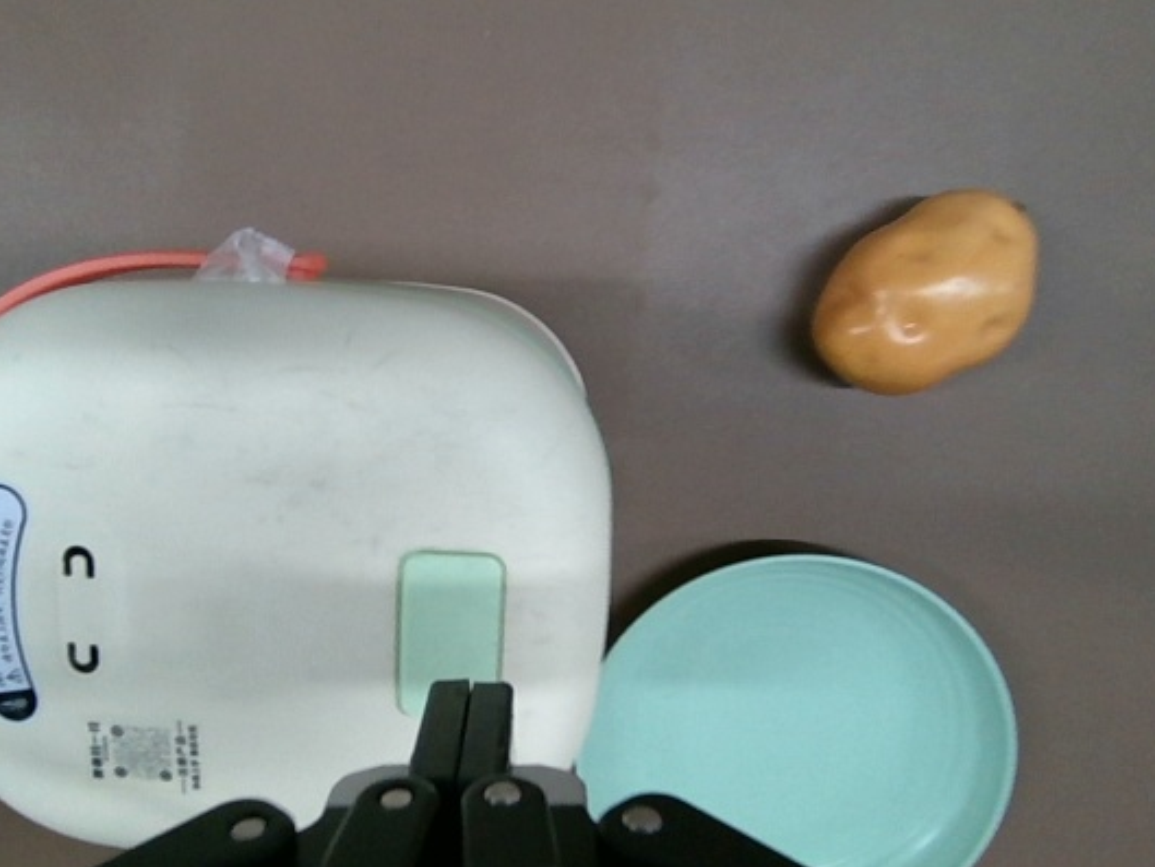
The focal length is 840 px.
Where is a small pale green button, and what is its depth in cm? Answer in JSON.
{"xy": [450, 590], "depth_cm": 20.4}
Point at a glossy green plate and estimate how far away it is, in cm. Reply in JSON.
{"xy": [811, 699], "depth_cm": 39.6}
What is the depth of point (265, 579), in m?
0.204
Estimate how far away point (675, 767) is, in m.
0.405
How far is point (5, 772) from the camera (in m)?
0.222
